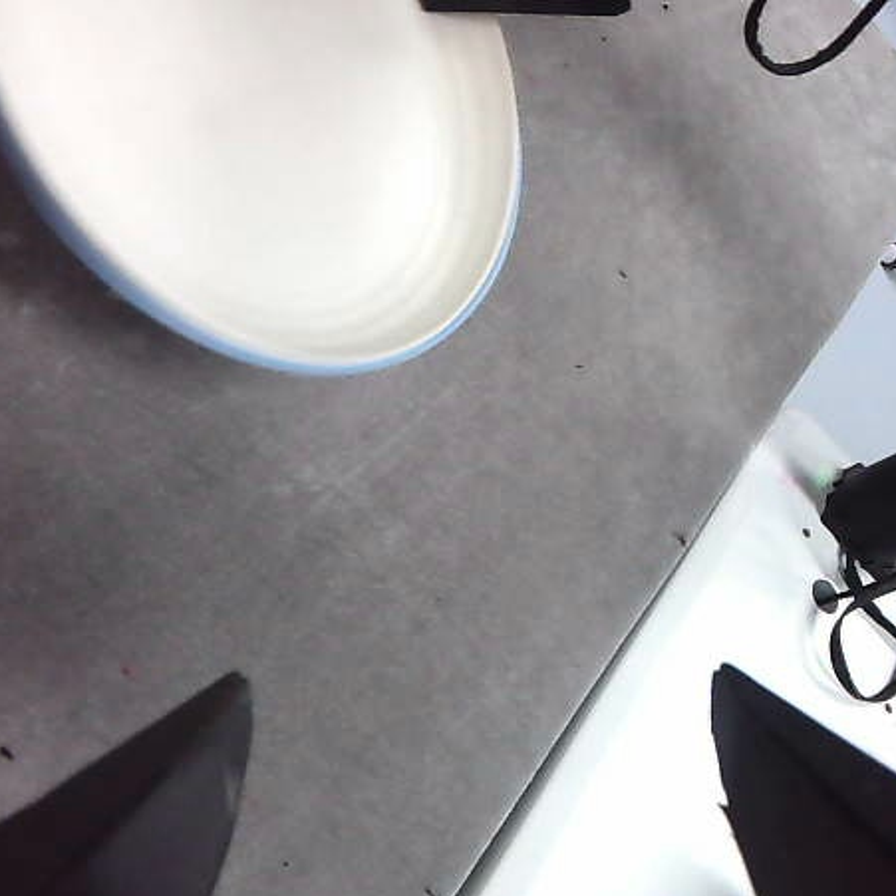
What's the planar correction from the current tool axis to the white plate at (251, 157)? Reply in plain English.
Slide 0.093 metres to the left and 0.064 metres up.

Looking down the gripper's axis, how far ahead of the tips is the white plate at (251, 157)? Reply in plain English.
About 0.275 metres along the axis.

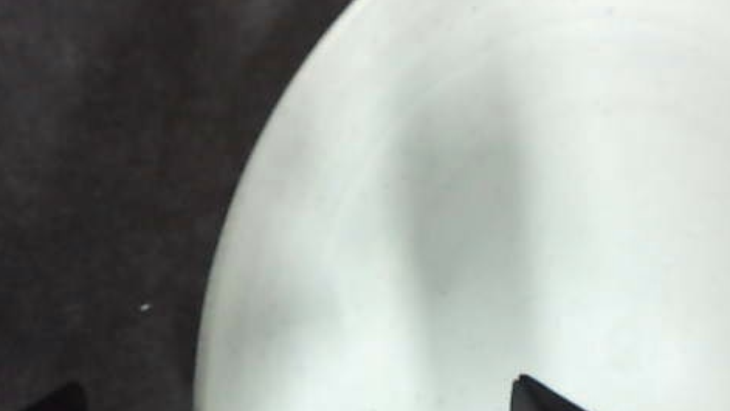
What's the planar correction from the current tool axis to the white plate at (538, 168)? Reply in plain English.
Slide 0.052 metres to the right and 0.029 metres up.

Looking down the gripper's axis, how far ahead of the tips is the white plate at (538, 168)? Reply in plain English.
About 0.048 metres along the axis.

